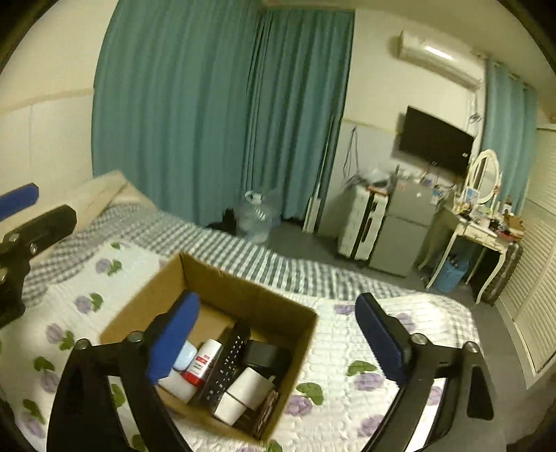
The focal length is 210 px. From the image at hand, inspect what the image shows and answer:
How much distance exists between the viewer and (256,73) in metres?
1.702

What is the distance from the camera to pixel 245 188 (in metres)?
2.282

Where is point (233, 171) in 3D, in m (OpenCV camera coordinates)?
(-0.445, -0.621, 2.066)

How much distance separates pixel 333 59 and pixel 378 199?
1411mm

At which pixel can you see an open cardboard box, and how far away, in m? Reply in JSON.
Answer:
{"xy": [223, 274], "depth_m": 0.286}

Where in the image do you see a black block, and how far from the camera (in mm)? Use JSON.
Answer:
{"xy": [263, 354], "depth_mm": 261}

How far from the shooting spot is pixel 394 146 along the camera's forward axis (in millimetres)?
1605

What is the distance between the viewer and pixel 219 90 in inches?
54.88

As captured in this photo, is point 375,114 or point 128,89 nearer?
point 128,89

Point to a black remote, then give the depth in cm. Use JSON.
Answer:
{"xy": [227, 364], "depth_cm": 23.4}

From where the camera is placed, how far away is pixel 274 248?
186.9cm

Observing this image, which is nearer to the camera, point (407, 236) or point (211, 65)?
point (211, 65)

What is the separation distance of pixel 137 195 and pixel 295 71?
73.39 inches

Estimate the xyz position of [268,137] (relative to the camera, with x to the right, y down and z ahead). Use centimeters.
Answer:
(-9.9, -97.8, 201.9)

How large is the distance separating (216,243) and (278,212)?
5.448 ft

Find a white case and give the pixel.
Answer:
[185, 356]

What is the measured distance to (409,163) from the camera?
62.99 inches

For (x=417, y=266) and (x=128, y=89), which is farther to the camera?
(x=417, y=266)

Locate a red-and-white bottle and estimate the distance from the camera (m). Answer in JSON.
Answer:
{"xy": [205, 362], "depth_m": 0.240}

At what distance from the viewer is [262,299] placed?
0.289 metres

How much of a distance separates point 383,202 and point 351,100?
1.005 meters

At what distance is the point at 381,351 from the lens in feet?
0.240
